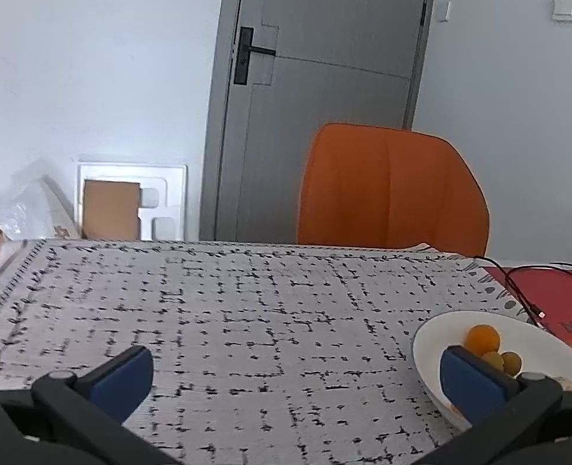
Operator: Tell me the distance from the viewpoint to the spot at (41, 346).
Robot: 0.352 meters
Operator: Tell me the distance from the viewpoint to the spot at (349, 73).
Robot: 1.745 meters
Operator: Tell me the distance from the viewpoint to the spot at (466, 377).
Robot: 0.113 meters
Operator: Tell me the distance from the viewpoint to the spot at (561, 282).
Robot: 0.660 meters
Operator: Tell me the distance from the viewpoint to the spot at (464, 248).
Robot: 0.929 meters
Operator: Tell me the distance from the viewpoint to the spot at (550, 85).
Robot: 1.040 meters
